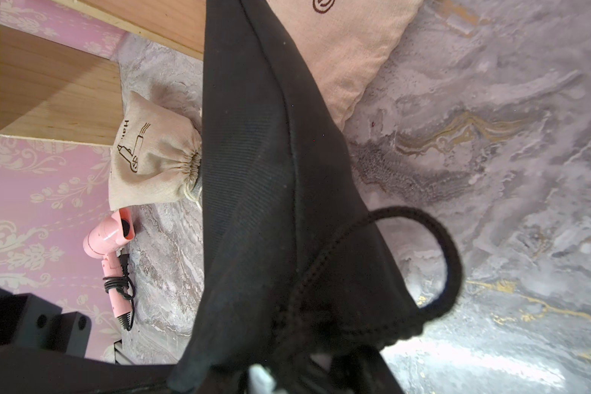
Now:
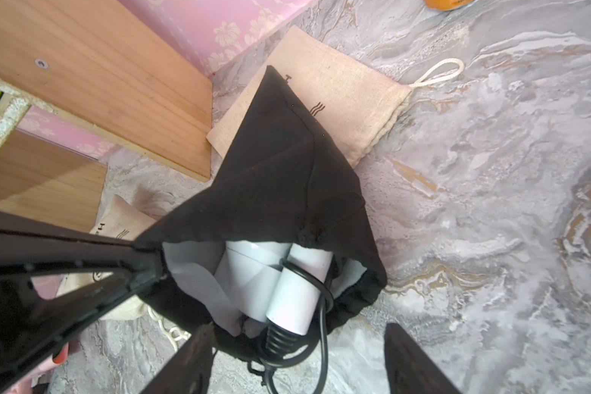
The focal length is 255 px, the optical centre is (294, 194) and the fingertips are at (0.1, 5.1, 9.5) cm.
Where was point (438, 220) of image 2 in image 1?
[475, 63]
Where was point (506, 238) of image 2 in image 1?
[559, 72]
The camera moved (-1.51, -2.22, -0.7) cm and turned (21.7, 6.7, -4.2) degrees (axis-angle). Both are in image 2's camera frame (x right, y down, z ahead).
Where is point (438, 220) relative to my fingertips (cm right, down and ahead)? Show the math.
In image 1: (475, 63)
Lens distortion: small, but non-square pixels can throw off triangulation
Depth by eye ~ 20.8 cm
Right of the camera = (x - centre x) * depth / focal length = (438 - 294) * 20.8 / 255 = 11.7 cm
Down from the camera = (y - centre y) * depth / focal length = (220 - 194) * 20.8 / 255 = 2.1 cm
Offset = (right, down, depth) - fingertips = (11.7, 2.1, 20.8) - (0.1, 5.1, 9.5) = (11.6, -3.0, 11.3) cm
Between the fingers? no
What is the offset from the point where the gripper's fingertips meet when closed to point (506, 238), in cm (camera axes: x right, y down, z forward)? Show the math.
In image 1: (559, 72)
Lens distortion: small, but non-square pixels can throw off triangulation
Depth by eye ~ 18.2 cm
Right of the camera ~ 15.1 cm
Down from the camera ~ 2.9 cm
Offset = (right, down, depth) - fingertips = (15.1, 2.9, 18.2) - (0.1, 5.1, 9.5) = (15.0, -2.2, 8.7) cm
Between the fingers? no
